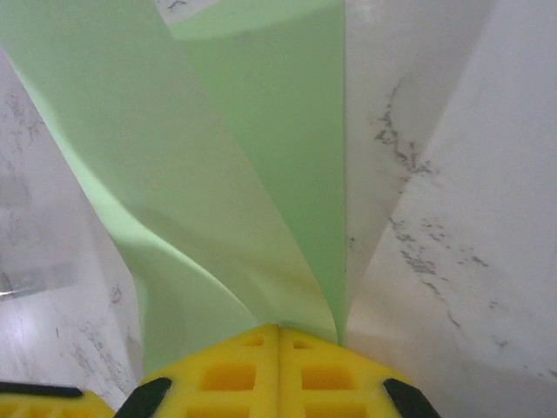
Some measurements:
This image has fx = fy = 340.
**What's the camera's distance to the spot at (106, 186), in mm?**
130 millimeters

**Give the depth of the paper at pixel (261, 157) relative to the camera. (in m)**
0.077 meters

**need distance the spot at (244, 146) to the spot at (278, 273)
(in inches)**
1.2 inches

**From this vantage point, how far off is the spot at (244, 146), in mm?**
81 millimeters

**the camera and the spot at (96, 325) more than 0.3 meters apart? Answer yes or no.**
no

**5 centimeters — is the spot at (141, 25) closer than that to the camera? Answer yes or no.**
no

